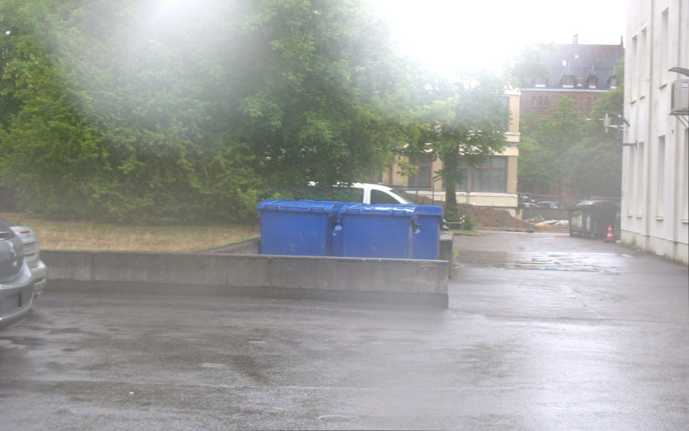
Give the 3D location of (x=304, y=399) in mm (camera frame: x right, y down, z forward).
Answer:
(-290, 1420, 9357)

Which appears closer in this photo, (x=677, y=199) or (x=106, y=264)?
(x=106, y=264)

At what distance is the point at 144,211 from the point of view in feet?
77.5

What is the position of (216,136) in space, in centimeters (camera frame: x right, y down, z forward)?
(-249, -146, 2438)

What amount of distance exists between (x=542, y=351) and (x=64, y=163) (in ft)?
46.2

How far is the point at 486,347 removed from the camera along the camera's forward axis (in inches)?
490

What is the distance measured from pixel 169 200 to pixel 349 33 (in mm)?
4779

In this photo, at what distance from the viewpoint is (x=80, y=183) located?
23.9 metres

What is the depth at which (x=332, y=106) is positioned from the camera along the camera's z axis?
2697cm

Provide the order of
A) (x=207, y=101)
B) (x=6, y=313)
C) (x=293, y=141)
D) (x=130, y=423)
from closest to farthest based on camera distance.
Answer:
(x=130, y=423), (x=6, y=313), (x=207, y=101), (x=293, y=141)

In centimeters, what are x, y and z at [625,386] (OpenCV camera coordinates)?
(230, 141, 998)

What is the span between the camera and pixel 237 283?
1514 centimetres

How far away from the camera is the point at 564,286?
21.5 metres

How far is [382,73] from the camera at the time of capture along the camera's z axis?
2541 centimetres

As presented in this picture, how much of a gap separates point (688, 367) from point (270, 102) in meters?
13.7

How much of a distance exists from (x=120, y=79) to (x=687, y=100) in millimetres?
13177

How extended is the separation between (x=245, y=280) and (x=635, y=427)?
7586 millimetres

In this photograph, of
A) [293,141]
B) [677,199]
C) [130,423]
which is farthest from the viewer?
[677,199]

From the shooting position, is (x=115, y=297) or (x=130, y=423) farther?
(x=115, y=297)

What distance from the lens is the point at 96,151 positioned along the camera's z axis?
916 inches

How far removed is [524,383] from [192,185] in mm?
15107

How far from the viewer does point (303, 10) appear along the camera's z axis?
75.2 feet
